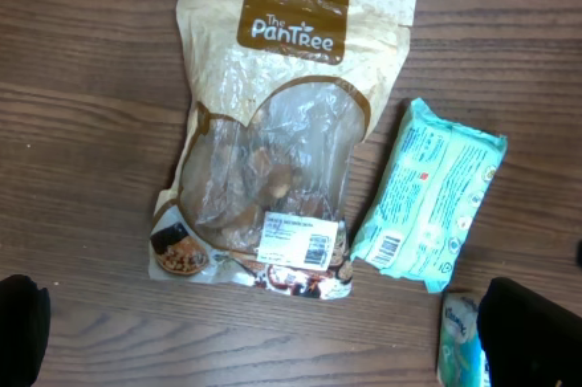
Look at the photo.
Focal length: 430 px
Input: With columns numbered from the left edge, is the column shift that would bring the teal packet located at 447,155 to the centre positive or negative?
(A) negative
(B) positive
Output: A
Input: Scanning the photo from the right edge inward, does the beige Pantree snack pouch show up earlier than the teal packet located at 447,155?
(A) yes
(B) no
Output: B
